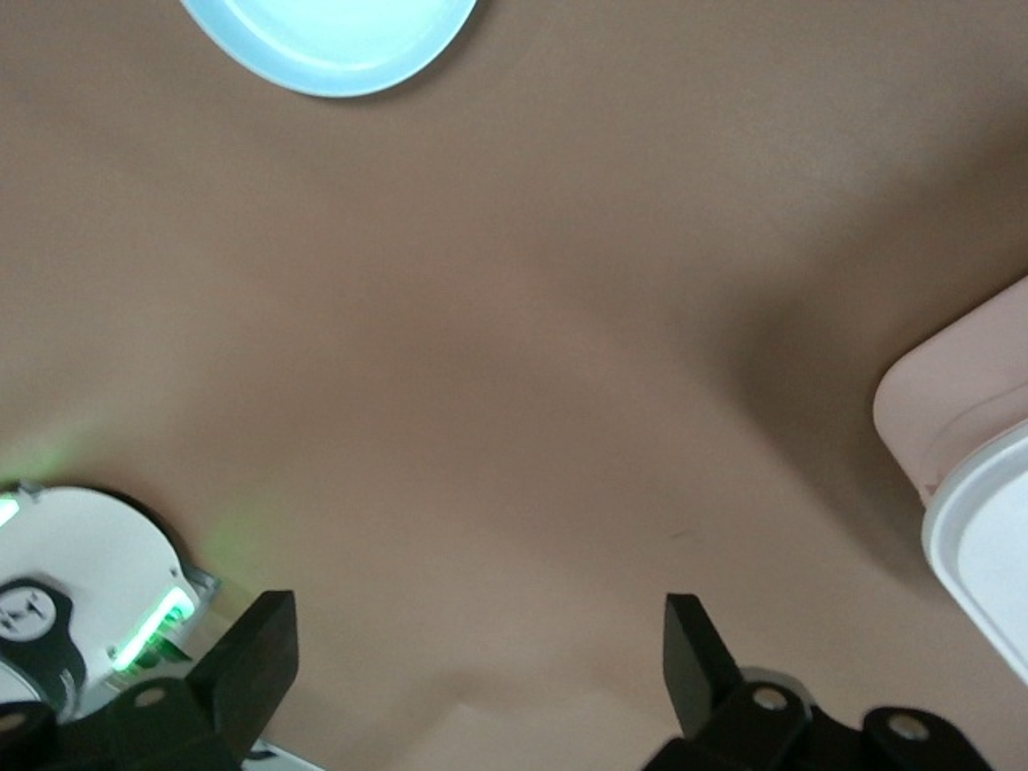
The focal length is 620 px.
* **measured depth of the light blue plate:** 35.0cm
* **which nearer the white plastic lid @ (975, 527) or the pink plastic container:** The white plastic lid
